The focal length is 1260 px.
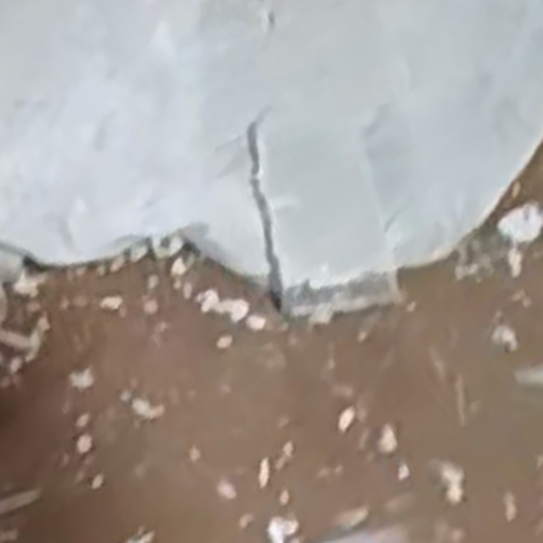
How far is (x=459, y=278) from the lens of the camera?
0.41m

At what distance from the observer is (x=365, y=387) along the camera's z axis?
39.1 cm

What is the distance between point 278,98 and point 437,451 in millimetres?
133

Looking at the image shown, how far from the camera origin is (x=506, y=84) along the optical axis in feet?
1.40

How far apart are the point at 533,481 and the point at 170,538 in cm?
10.7

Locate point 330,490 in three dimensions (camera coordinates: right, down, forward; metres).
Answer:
(0.017, 0.064, 0.376)

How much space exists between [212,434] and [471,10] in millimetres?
175

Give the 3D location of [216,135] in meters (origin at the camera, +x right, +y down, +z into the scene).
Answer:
(-0.019, -0.046, 0.428)

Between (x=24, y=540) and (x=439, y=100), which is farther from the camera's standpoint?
(x=439, y=100)

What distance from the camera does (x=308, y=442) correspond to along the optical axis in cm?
38.3

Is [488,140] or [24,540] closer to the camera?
[24,540]

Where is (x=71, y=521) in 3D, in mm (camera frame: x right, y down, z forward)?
(-59, 73, 371)

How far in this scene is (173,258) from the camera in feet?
1.33

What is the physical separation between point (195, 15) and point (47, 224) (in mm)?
99

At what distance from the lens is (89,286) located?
0.41 m

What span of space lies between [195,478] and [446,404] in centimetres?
7.9

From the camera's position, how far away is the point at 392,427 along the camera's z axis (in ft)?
1.26

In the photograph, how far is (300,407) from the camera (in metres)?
0.39

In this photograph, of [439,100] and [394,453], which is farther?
[439,100]

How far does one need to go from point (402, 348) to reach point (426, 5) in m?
0.13

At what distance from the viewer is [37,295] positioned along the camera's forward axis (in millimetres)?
405
